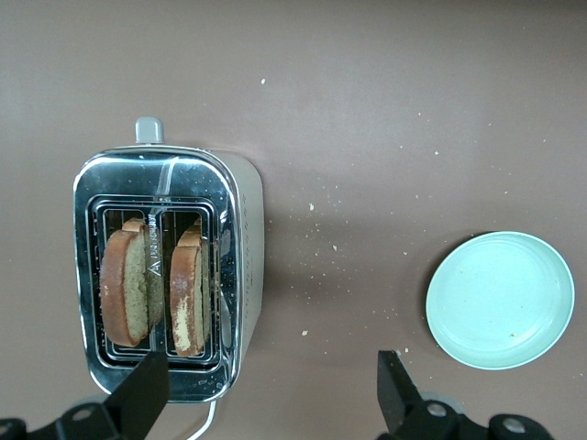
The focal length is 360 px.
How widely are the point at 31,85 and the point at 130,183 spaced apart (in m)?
0.309

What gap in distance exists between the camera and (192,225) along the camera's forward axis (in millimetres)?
328

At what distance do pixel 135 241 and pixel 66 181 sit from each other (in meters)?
0.278

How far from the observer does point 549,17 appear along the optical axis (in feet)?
1.444

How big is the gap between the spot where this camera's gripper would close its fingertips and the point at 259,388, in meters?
0.420

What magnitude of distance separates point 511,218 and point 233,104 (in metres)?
0.406

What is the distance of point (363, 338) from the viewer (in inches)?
20.37

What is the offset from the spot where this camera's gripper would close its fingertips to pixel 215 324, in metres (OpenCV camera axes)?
(-0.064, 0.030, 0.161)

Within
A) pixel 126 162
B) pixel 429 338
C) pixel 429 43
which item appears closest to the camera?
pixel 126 162

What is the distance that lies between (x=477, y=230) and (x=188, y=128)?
1.369 feet

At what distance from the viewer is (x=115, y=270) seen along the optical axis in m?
0.276

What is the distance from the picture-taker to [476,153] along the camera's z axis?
1.541 ft

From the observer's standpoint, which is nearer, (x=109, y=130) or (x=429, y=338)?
(x=109, y=130)

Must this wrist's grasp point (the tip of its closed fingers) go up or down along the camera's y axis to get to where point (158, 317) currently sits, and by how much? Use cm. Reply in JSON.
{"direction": "down", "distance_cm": 2.5}

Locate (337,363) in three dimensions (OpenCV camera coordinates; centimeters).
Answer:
(6.2, 20.7, 52.6)

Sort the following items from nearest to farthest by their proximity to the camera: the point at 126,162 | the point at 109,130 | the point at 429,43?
1. the point at 126,162
2. the point at 429,43
3. the point at 109,130

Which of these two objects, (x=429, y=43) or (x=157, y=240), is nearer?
(x=157, y=240)

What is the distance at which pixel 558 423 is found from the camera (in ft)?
1.742

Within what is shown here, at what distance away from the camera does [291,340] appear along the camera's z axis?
0.522m

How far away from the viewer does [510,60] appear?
44.9 centimetres

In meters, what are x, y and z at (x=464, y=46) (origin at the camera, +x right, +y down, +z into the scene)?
(0.214, -0.226, 0.448)

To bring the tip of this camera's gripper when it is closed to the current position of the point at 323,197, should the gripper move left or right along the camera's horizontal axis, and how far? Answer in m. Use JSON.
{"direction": "right", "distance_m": 0.047}

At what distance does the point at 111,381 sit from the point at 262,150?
31.6 centimetres

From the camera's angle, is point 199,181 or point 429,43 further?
point 429,43

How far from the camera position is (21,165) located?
491mm

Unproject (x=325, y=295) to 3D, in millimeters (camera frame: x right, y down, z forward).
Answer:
(41, 102, 509)

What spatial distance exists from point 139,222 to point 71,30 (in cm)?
32.8
